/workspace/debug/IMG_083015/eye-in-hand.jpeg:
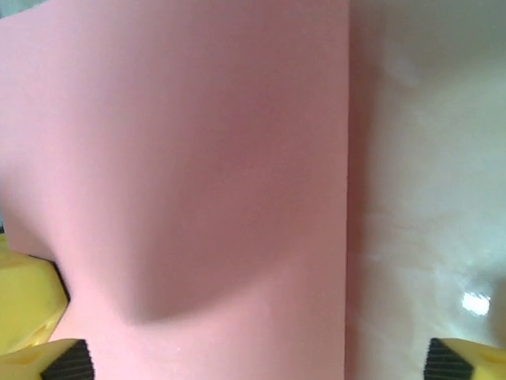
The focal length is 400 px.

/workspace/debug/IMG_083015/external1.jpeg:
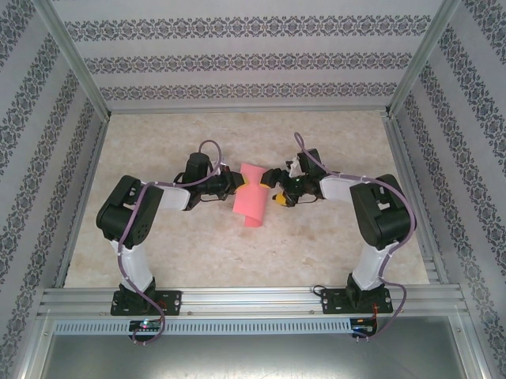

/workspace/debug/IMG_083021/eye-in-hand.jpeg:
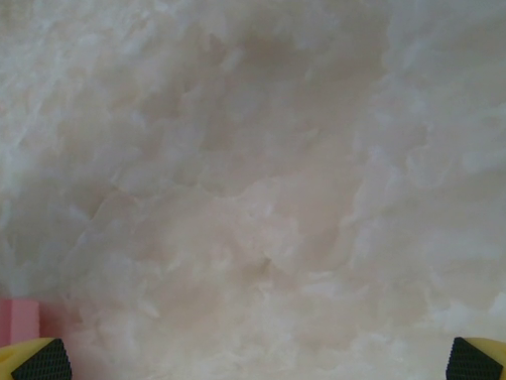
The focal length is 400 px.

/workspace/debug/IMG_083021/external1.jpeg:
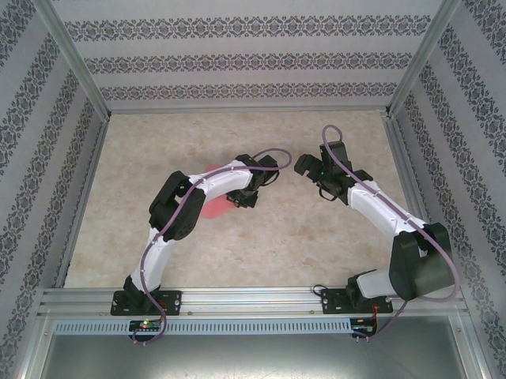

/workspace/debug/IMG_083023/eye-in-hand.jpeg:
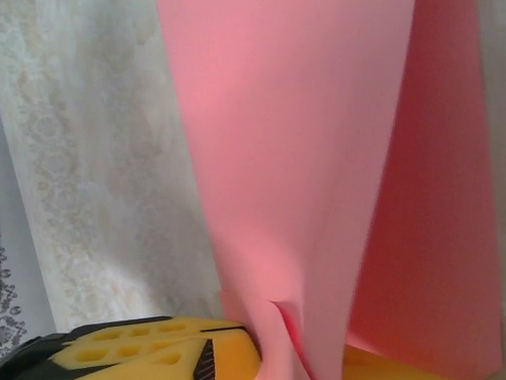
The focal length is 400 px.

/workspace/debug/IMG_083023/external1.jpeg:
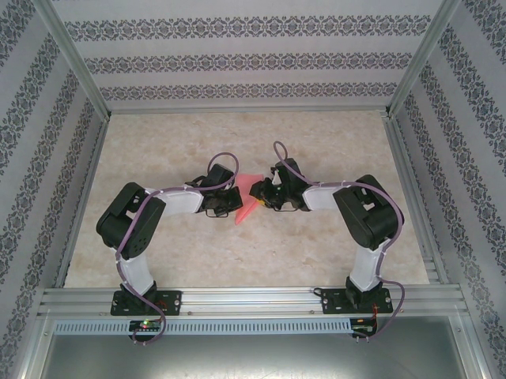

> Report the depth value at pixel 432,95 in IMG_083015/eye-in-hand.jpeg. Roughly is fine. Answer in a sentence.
The range from the camera to pixel 432,95 in IMG_083015/eye-in-hand.jpeg is 3 in.
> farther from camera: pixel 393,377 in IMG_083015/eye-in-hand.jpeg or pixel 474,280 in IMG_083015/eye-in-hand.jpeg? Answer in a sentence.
Checking pixel 393,377 in IMG_083015/eye-in-hand.jpeg against pixel 474,280 in IMG_083015/eye-in-hand.jpeg, the farther from the camera turns out to be pixel 393,377 in IMG_083015/eye-in-hand.jpeg.
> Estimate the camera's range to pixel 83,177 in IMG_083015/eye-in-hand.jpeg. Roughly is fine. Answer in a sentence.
Pixel 83,177 in IMG_083015/eye-in-hand.jpeg is at a depth of 4 in.
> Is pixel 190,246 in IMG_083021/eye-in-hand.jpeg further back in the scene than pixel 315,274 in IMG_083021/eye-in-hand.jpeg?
yes
